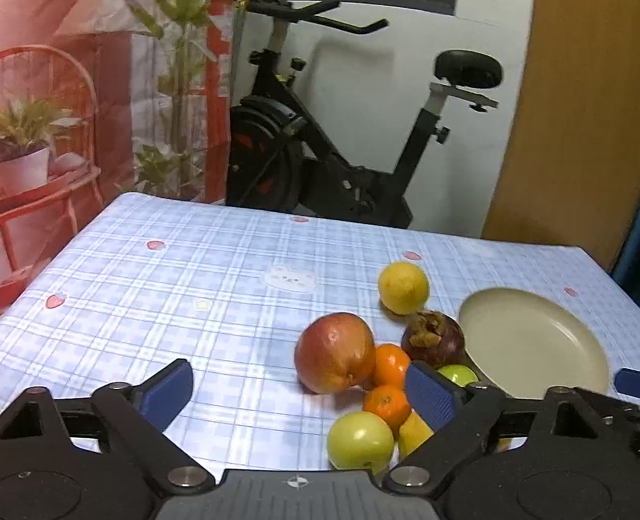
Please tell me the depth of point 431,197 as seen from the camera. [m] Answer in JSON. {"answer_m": 1.412}
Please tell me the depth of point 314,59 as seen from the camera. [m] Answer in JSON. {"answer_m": 1.381}
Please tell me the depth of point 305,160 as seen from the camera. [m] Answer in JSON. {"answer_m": 1.293}
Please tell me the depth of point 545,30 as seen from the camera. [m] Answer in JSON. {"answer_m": 0.523}
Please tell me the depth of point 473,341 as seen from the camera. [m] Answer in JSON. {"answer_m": 0.371}
